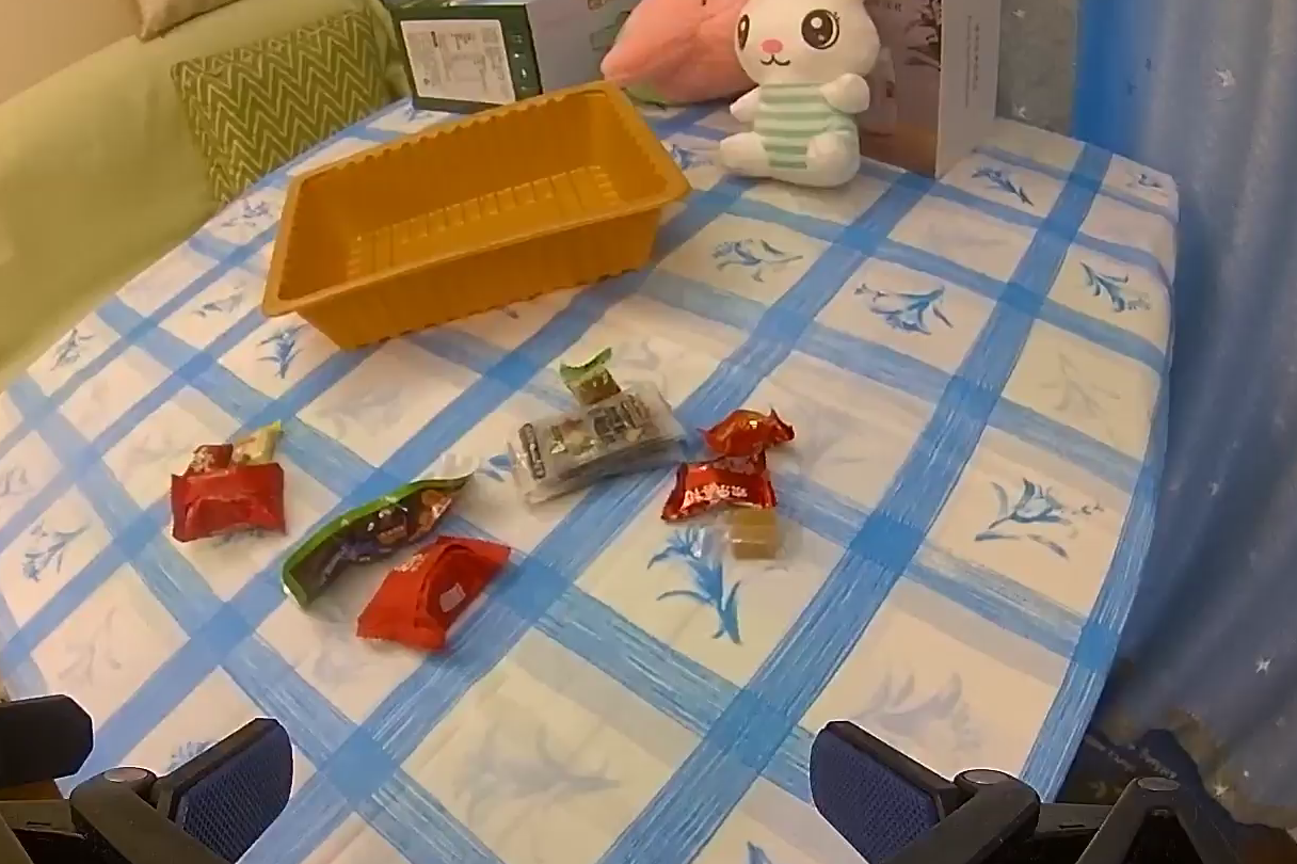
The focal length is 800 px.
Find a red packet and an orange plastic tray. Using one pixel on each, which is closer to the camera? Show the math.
Red packet: at (420, 600), depth ≈ 34.6 cm
Orange plastic tray: at (539, 195), depth ≈ 59.4 cm
Compare the depths: 34.6 < 59.4
Closer to the camera: red packet
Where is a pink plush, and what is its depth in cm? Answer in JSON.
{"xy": [674, 50], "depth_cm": 60.2}
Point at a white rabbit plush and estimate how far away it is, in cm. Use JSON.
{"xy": [805, 41], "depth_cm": 45.7}
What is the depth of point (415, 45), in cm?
72.3
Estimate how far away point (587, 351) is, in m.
0.470
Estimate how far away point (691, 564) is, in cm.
35.9
